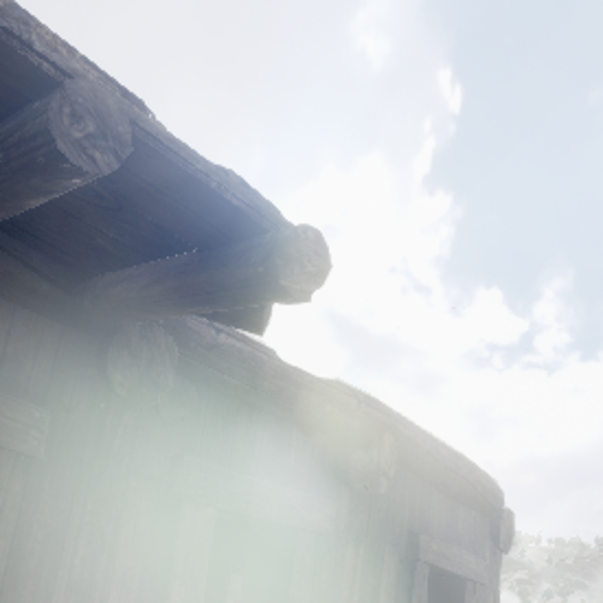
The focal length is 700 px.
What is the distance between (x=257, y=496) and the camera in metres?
3.89

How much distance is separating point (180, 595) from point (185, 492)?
0.52 m

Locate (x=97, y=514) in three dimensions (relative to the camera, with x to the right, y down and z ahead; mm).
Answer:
(-942, 982, 3119)

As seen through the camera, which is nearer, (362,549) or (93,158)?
(93,158)

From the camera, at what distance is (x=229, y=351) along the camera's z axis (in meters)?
3.94

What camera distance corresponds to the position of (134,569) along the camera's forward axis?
3240mm

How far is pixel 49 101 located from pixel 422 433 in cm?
425

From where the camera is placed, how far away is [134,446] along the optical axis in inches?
134

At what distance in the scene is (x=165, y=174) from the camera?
7.39 feet

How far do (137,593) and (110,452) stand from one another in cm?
70

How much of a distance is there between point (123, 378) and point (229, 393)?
30.3 inches

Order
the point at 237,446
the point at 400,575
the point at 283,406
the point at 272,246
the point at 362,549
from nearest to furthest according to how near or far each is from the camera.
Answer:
the point at 272,246, the point at 237,446, the point at 283,406, the point at 362,549, the point at 400,575

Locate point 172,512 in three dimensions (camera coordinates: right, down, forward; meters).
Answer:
(-0.67, 1.09, 3.50)

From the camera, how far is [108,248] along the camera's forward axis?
298 cm

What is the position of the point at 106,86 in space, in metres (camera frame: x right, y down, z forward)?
(-0.52, -0.55, 2.04)

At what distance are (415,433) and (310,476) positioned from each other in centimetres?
130

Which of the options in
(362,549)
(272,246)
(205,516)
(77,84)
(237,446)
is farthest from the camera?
(362,549)

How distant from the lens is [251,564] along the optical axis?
13.9 ft

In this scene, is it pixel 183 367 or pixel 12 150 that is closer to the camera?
pixel 12 150

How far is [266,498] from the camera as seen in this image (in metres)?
3.93

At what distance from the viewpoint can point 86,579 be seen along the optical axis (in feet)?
9.80

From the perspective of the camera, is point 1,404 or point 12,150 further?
point 1,404

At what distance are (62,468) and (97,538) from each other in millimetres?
359
